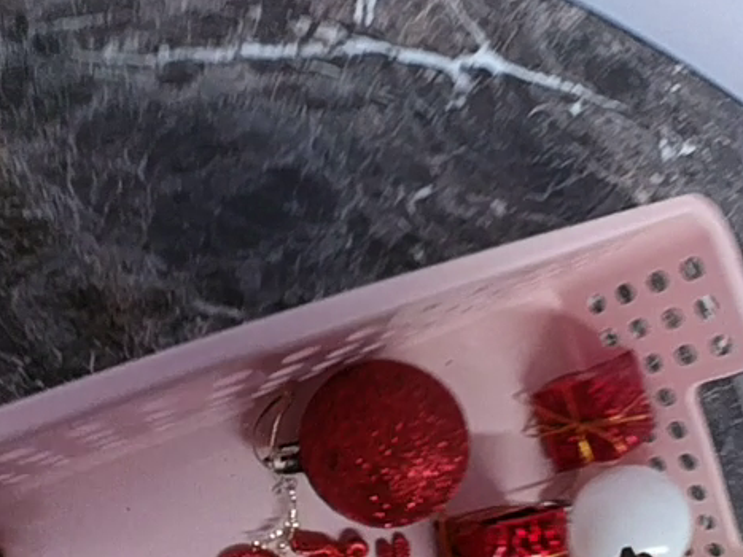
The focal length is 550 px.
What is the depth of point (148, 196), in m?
0.160
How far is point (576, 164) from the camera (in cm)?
27.0
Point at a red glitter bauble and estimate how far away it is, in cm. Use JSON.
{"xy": [384, 432], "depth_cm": 14.2}
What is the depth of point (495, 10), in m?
0.274
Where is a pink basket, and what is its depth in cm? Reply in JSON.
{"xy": [115, 479], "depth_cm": 13.0}
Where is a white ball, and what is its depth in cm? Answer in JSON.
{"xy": [629, 506], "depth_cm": 17.6}
